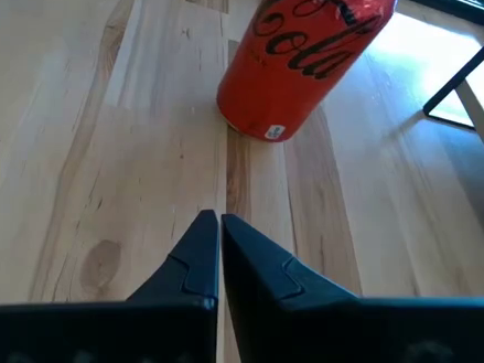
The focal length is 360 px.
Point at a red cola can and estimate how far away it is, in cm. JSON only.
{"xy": [324, 11], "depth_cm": 18.4}
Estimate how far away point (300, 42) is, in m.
0.198
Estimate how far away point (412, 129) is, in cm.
32.4
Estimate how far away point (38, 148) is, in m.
0.206
